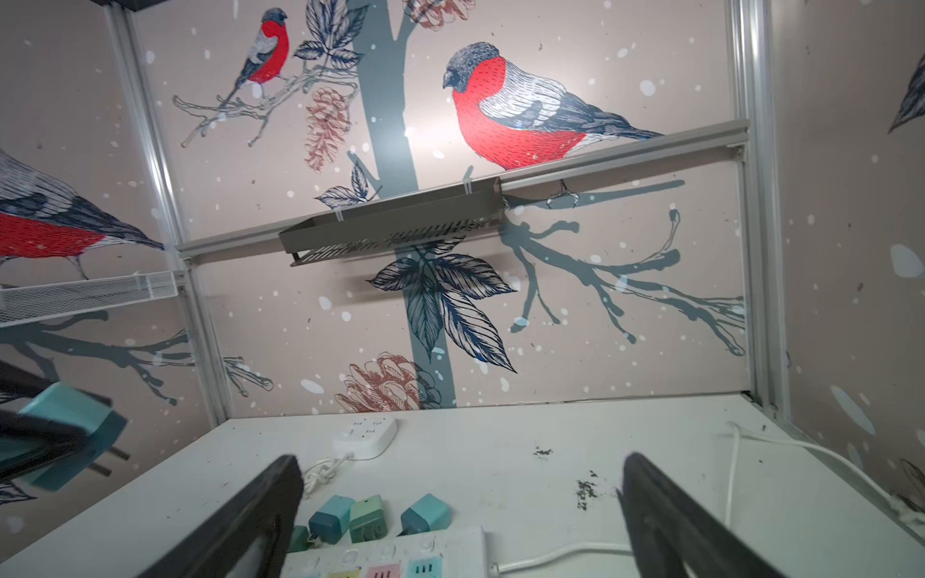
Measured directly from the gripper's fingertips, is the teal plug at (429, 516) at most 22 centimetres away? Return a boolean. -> False
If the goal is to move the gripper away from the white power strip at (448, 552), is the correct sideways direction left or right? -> Right
